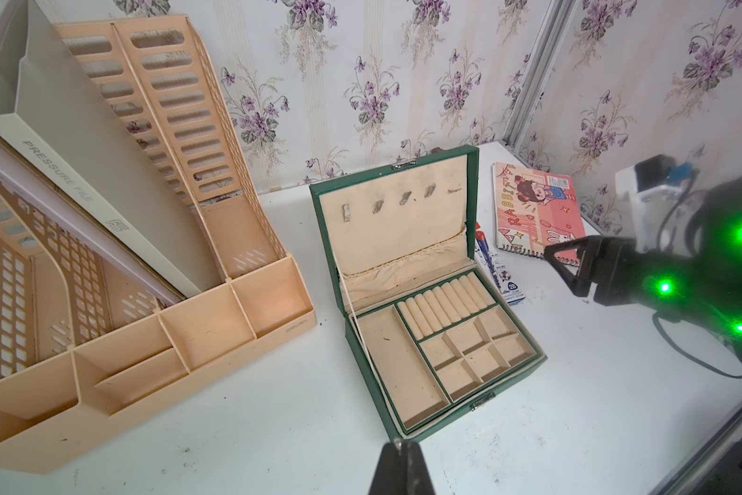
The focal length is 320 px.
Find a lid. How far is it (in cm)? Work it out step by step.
Location: (397, 215)
Edges: (392, 164), (422, 286)
Size in the image = sqrt((422 - 392)**2 + (286 - 164)**2) = 126 px
Actual size ~ 17.4 cm
Distance = focal length * actual size / size in the image = 320 * 17.4 / 126 = 44.2 cm
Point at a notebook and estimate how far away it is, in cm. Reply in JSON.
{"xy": [538, 213], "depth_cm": 69.6}
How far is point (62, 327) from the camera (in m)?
0.431
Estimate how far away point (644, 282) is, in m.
0.315
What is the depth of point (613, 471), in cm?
41.5
